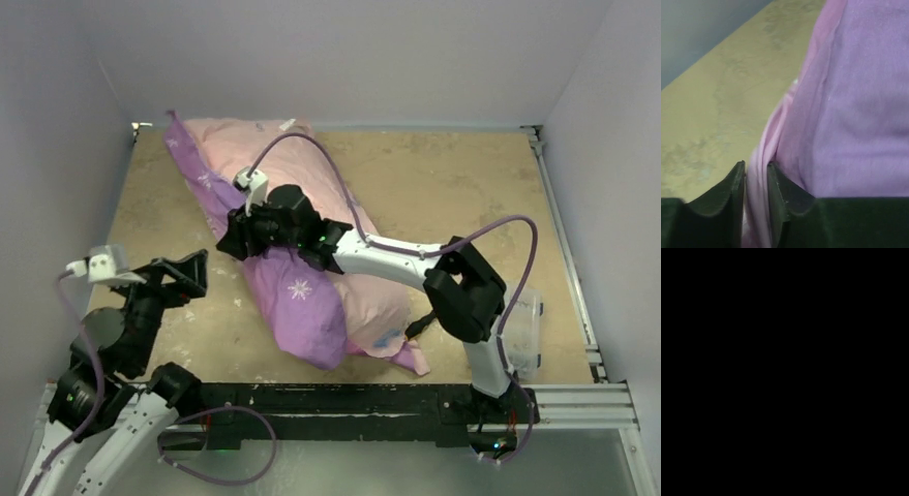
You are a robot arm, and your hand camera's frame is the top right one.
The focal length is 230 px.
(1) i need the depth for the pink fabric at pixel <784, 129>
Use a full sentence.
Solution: Along the camera's viewing axis, the pink fabric at pixel <784, 129> is 6.6 in out.
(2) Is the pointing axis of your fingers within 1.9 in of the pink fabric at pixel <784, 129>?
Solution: Yes.
